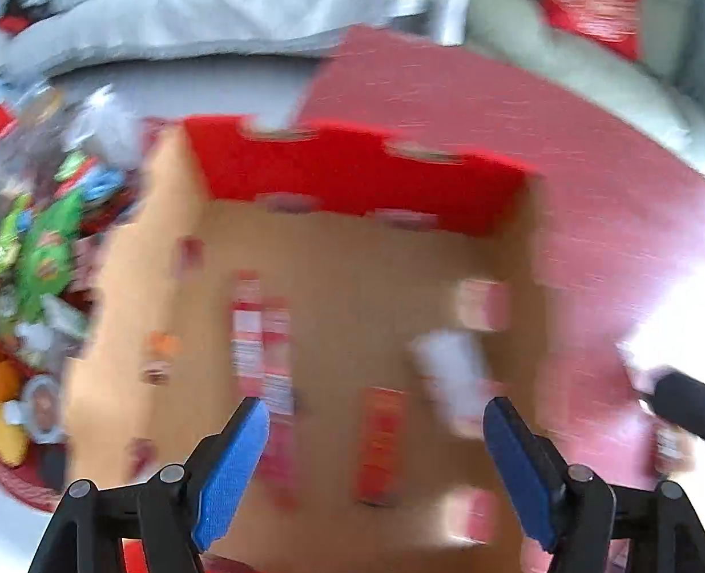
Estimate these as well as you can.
**Report the depth value at the spot at pixel 589,378. Report lengths in cm. Tell me briefly.**
Looks like 21.9 cm.

**Measure how much further back the spot at pixel 369,92 is relative to the spot at pixel 603,492. Report lengths in cm. Tell me briefly.**
Around 21.8 cm, I think.

**dist the spot at pixel 589,378 to the spot at pixel 369,92, in cm? Tell me briefly.**
Roughly 29.6 cm.

**Determine whether the spot at pixel 619,352 is positioned at a distance of less than 40 cm from the camera.**
yes

**distance camera the spot at pixel 413,341
Report lengths in cm. Tell me briefly.**
The depth is 22.3 cm.

**For this image, determine the depth of the spot at pixel 491,391. Report lengths in cm. Tell me briefly.**
20.3 cm.

